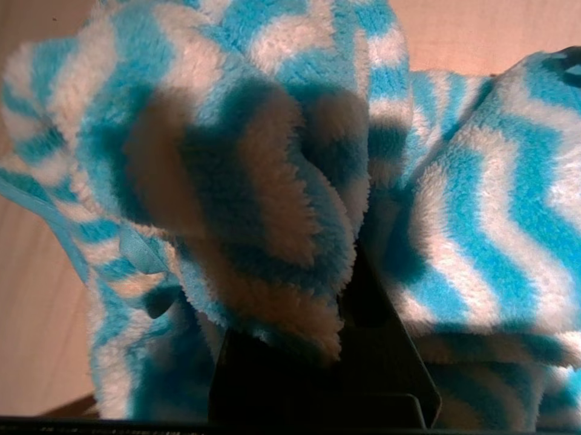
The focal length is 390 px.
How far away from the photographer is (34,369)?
194mm

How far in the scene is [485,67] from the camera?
6.65 inches

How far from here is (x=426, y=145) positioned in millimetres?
144

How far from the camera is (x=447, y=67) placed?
171 millimetres

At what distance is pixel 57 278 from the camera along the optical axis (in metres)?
0.191

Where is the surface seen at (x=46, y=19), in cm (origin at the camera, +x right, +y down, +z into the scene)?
(-12.2, -10.0, 18.9)

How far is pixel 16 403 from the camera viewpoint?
7.69 inches

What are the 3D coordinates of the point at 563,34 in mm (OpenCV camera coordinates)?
(110, -74, 166)

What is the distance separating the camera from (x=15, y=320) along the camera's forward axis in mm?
194

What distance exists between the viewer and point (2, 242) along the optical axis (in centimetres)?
19.4

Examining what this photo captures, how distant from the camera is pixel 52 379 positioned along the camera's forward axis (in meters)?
0.193
